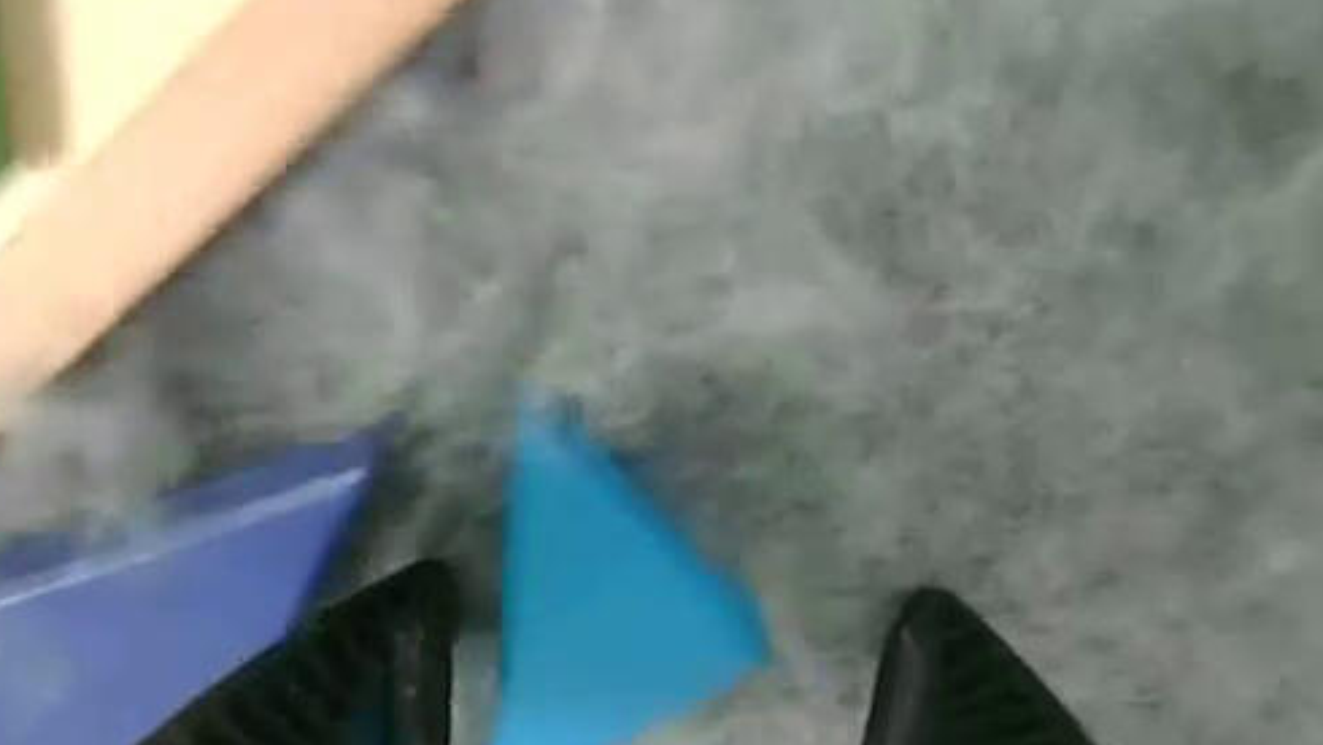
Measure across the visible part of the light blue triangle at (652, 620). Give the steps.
Real span ≈ 2.4 cm
Opposite edges: (499, 610), (766, 629)
Span in the image = √((766 − 499)² + (629 − 610)²) = 268 px
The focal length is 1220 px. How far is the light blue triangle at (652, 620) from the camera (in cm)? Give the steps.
Depth = focal length × real span ÷ span in the image = 1220 × 2.4 ÷ 268 = 10.9 cm
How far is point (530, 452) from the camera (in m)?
0.10
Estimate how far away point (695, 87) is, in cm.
9.3
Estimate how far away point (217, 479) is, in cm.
11.2
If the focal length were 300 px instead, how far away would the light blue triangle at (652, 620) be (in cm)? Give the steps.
Depth = focal length × real span ÷ span in the image = 300 × 2.4 ÷ 268 = 2.7 cm
